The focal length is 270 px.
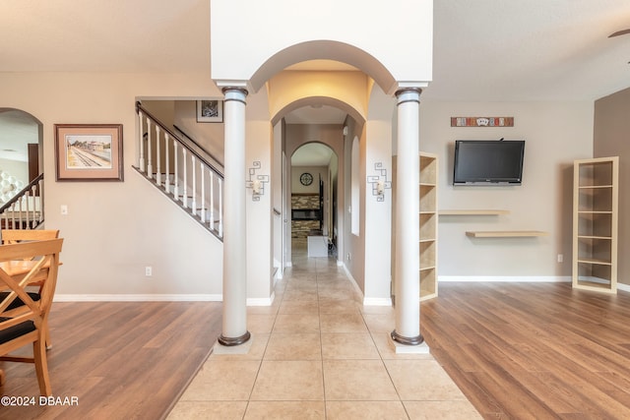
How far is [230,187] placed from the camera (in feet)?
7.17

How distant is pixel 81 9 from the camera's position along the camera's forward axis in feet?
7.34

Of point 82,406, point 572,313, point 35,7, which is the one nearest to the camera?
point 82,406

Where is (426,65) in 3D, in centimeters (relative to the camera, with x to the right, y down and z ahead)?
(86, -112, 210)

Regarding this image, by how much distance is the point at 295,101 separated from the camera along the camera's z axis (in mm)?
3107

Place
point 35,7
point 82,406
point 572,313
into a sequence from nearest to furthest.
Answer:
point 82,406 < point 35,7 < point 572,313

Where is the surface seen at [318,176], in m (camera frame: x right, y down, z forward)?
(0.14, -1.37, 11.09)

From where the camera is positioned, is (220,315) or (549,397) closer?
(549,397)

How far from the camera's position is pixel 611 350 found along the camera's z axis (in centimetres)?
223

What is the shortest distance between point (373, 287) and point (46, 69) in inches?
184

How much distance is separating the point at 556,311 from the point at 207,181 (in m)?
4.72

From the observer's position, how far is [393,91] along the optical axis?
2.23m

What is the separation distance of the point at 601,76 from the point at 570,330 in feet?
10.4

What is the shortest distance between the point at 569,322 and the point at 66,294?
568 cm

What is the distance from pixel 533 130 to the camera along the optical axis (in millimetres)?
4238

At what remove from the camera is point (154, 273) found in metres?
3.38

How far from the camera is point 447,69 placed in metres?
3.21

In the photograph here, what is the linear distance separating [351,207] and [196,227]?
235cm

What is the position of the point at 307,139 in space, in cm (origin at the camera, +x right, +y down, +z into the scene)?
(-14, -138, 530)

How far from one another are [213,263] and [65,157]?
2203 mm

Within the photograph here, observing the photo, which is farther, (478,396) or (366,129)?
(366,129)

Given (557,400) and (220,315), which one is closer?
(557,400)

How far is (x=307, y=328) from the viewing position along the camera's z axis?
2.61 metres
